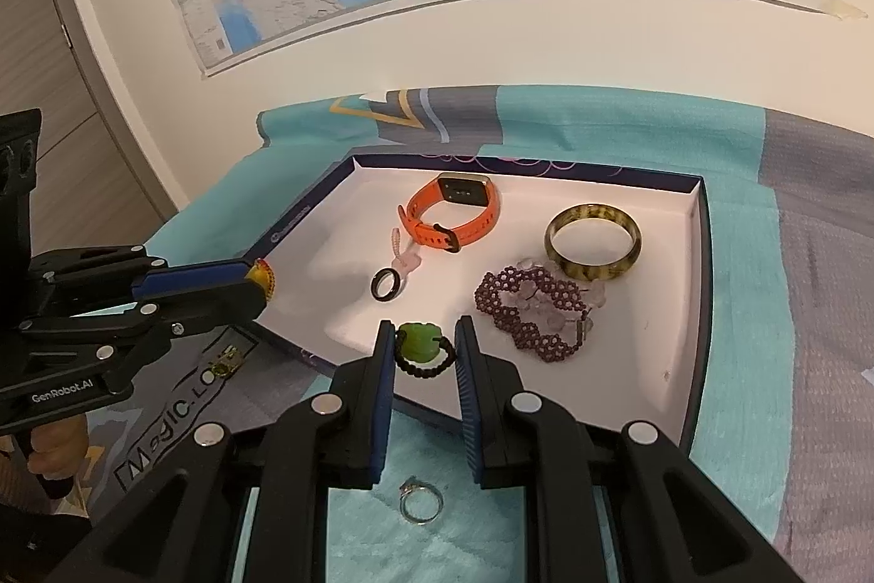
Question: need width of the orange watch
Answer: 6.9 centimeters

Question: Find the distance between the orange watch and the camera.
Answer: 28.5 centimeters

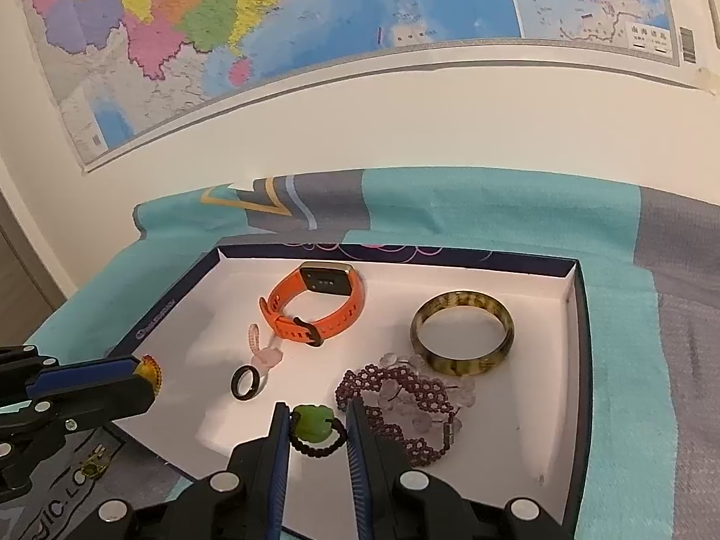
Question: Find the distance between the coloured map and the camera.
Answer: 35.6 centimeters

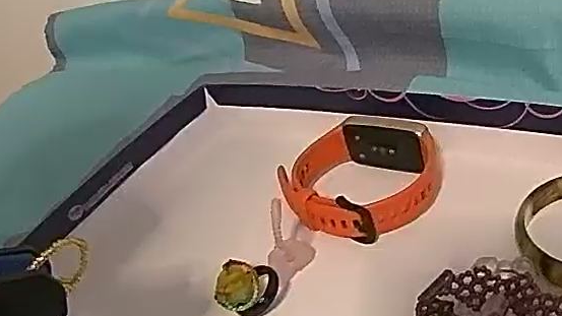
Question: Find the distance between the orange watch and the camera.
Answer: 28.8 centimeters

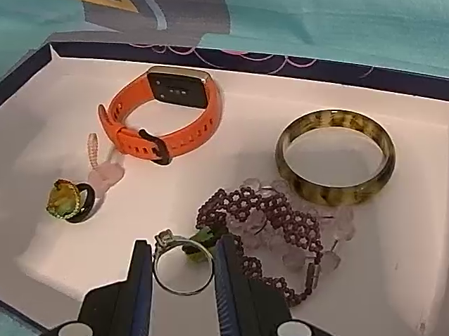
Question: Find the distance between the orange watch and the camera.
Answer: 26.6 centimeters

